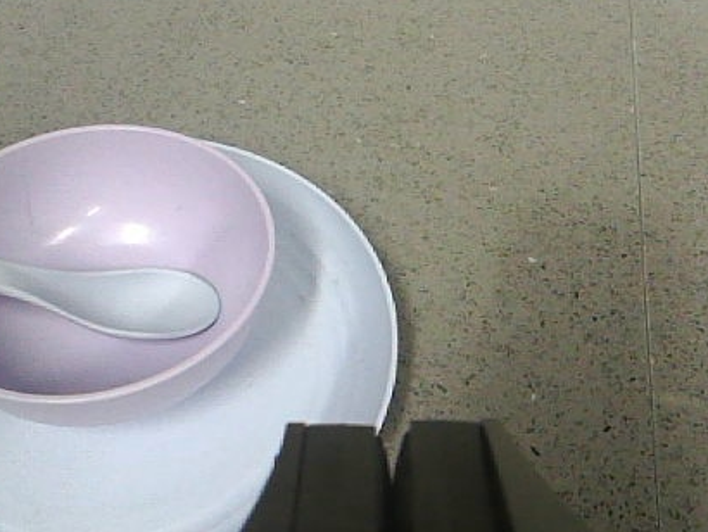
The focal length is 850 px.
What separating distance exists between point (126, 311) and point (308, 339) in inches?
3.03

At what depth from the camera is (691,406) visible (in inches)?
14.33

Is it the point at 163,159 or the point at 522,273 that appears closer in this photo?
the point at 163,159

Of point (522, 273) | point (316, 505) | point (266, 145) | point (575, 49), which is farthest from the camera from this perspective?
point (575, 49)

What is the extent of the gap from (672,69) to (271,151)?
251 mm

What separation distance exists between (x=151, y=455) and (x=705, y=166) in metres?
0.323

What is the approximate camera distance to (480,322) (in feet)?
1.266

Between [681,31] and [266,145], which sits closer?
[266,145]

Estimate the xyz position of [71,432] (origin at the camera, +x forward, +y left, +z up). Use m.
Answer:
(0.337, 0.109, -0.064)

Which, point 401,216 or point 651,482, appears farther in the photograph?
point 401,216

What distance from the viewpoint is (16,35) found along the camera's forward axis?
19.72 inches

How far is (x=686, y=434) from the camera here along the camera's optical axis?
35.6 centimetres

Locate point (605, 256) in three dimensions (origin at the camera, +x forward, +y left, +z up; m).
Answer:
(0.414, -0.123, 0.005)

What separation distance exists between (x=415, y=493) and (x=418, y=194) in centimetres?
34.5

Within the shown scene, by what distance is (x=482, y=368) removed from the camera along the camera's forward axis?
370mm

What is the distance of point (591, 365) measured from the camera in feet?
1.229

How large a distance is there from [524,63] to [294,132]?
0.495ft

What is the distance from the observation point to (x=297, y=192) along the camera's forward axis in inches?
15.39

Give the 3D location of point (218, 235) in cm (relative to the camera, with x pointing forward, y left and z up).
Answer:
(36.8, 5.8, 1.3)

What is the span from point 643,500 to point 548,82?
0.848 ft

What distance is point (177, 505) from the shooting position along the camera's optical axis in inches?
12.63

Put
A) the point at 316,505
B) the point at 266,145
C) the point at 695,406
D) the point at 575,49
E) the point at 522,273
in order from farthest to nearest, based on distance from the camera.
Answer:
the point at 575,49, the point at 266,145, the point at 522,273, the point at 695,406, the point at 316,505

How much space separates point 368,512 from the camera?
9.0 cm
